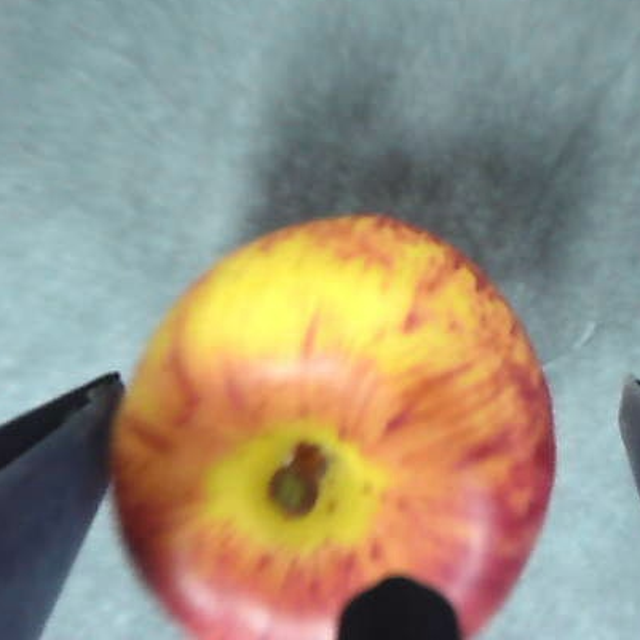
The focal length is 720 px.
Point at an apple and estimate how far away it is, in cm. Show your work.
Position in the image: (335, 417)
Endpoints: (114, 427), (553, 427)
Size in pixels = 553 - 114 = 439 px
Real size ≈ 6.5 cm
Depth = focal length × real size / size in pixels = 720 × 6.5 / 439 = 10.7 cm
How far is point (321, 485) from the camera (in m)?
0.105
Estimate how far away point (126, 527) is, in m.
0.108
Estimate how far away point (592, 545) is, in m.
0.168
